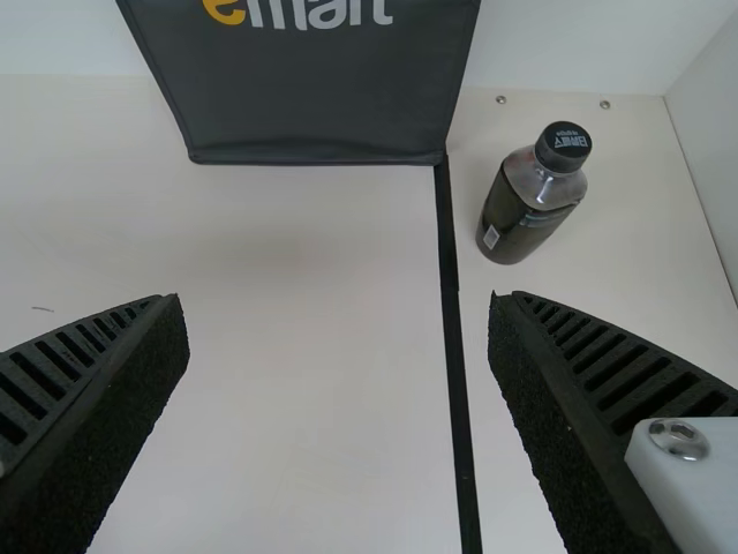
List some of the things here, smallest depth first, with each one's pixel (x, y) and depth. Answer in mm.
1. dark plastic bottle: [536, 186], 374 mm
2. black emart bag: [278, 82], 420 mm

